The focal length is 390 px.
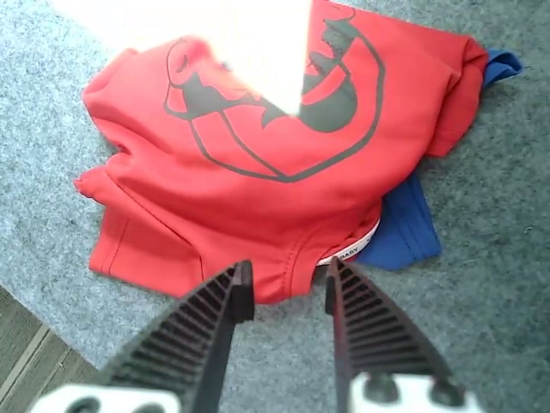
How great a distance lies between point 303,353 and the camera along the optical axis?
0.886 ft

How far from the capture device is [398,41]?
0.225 m

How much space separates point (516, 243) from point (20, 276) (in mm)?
359

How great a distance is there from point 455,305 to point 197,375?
222 millimetres

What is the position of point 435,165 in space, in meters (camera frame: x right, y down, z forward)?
(0.108, -0.028, 0.259)

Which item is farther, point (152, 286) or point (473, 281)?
point (152, 286)

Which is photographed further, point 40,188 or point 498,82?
point 40,188

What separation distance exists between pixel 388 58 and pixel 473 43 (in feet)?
0.164

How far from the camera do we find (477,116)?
255 mm

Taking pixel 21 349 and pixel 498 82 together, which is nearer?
pixel 498 82

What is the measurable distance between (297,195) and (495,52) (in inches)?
5.85

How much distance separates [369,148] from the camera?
0.717 ft

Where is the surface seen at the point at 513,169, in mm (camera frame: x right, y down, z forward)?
(155, -24, 252)

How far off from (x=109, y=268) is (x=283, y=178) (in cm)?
15.8

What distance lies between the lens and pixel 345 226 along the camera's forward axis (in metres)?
0.231

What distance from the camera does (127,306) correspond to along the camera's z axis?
29.1 cm

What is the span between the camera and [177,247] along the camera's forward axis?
262 millimetres

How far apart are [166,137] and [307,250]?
0.110 m

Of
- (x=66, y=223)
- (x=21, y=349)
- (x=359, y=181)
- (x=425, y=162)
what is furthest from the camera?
(x=21, y=349)

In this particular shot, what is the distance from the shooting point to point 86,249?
297 millimetres

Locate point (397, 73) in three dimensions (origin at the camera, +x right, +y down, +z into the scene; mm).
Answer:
(71, -76, 222)

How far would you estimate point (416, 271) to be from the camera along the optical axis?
0.851 feet

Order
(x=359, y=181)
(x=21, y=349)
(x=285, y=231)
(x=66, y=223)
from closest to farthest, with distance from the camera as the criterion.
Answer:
(x=359, y=181) < (x=285, y=231) < (x=66, y=223) < (x=21, y=349)
